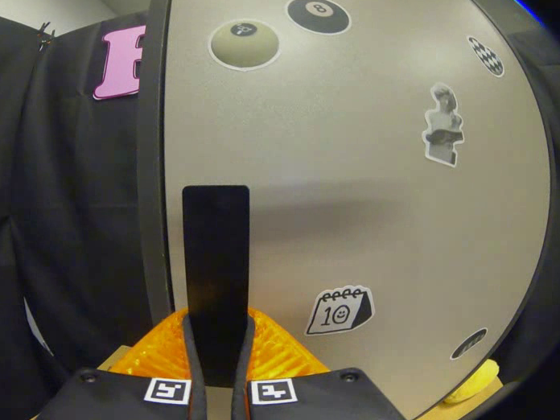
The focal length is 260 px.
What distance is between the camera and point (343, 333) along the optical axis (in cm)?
16.0

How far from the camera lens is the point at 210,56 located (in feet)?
0.425

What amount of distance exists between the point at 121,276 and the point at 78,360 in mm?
531

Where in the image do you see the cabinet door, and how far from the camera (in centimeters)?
(346, 171), 14.3 centimeters

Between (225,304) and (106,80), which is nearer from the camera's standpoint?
(225,304)

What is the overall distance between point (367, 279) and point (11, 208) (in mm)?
951

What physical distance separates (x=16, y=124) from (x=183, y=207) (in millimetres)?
944

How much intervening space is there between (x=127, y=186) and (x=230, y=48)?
60.0 cm

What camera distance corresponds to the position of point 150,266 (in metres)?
0.142

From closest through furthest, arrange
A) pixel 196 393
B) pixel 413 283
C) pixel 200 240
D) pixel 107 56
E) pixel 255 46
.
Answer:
pixel 196 393
pixel 200 240
pixel 255 46
pixel 413 283
pixel 107 56

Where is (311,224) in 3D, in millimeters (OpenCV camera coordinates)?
(18, 10, 147)

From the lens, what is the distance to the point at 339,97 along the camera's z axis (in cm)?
13.7

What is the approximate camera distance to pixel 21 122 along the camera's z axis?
470 mm

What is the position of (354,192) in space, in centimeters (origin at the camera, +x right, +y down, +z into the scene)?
(4.4, -1.1, 14.5)

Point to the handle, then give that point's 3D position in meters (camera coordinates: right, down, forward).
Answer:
[216,260], at (-0.027, 0.025, 0.107)

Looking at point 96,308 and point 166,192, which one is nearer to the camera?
point 166,192

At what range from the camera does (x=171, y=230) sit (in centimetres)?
14.2

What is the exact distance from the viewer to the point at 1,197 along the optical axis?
45.5cm

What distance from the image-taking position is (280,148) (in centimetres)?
14.0
